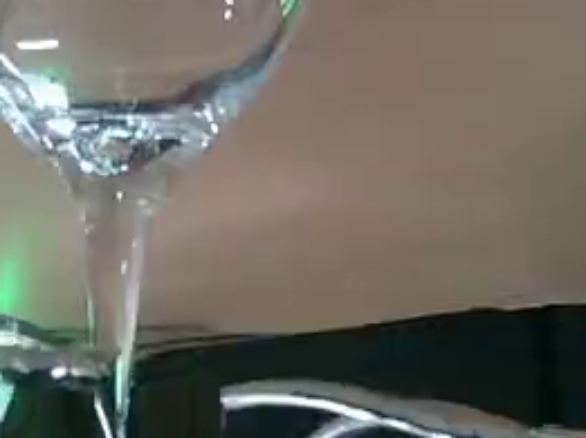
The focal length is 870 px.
At what distance from the camera does the point at (306, 214) appear? Answer: Its depth is about 70.0 centimeters.
At what distance from the camera does the point at (160, 279) appear? Answer: Its depth is about 87.3 centimeters.
At what distance from the camera does the point at (308, 236) appear? Answer: Its depth is about 74.2 centimeters.
At what distance from the camera does the point at (344, 219) appear? Answer: Its depth is about 70.2 centimeters.
At what distance from the camera does the point at (560, 281) appear? Answer: Its depth is about 83.3 centimeters.
